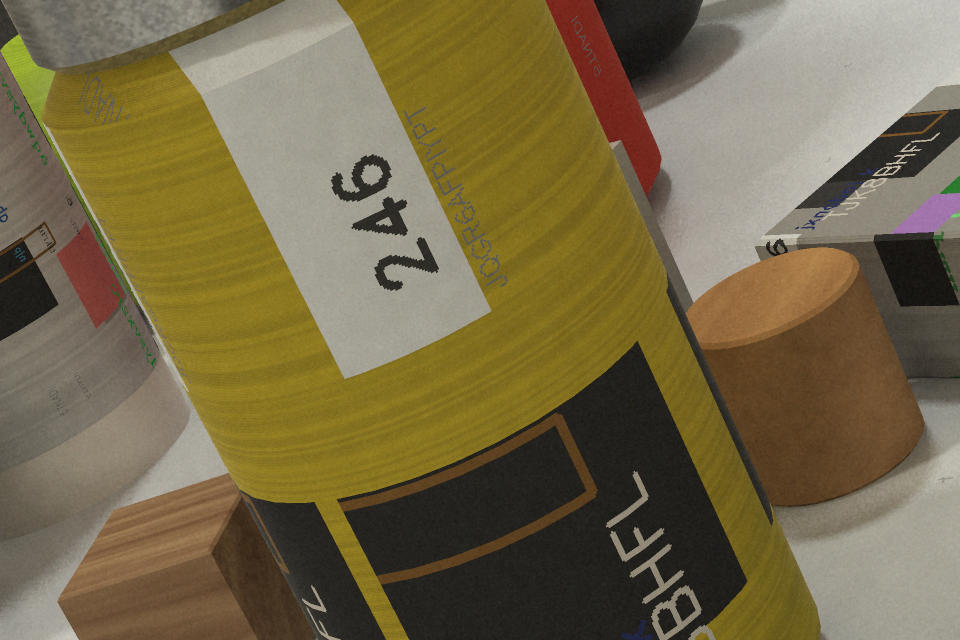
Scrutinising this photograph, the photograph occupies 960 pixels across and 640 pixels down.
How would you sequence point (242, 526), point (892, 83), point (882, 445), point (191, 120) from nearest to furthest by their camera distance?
point (191, 120) → point (882, 445) → point (242, 526) → point (892, 83)

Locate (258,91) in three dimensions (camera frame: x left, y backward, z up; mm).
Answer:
(25, -282, 26)

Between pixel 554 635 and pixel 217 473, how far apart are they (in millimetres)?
208

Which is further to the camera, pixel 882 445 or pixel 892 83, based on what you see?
pixel 892 83

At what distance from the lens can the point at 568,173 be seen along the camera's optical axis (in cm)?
30.2

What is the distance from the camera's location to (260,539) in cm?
41.0

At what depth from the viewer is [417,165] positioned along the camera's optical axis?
0.945 feet

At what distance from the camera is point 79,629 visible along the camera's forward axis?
0.403 m

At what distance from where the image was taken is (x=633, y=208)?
1.039 ft

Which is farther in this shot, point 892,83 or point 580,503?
point 892,83

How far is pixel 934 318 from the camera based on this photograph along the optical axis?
0.396m

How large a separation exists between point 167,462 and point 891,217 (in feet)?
0.614

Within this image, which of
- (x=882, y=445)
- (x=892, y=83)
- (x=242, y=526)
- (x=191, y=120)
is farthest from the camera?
(x=892, y=83)

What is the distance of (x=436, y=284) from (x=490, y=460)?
0.076 feet

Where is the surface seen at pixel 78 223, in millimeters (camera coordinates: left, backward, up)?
(84, -523, 20)

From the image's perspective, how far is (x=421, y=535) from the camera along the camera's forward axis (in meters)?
0.303

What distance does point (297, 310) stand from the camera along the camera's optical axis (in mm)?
293

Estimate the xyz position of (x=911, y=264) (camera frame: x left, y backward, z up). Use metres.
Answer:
(-0.068, -0.393, 0.009)

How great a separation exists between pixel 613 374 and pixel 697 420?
0.058 ft

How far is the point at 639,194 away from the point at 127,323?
148 millimetres

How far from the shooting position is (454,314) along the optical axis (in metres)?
0.293
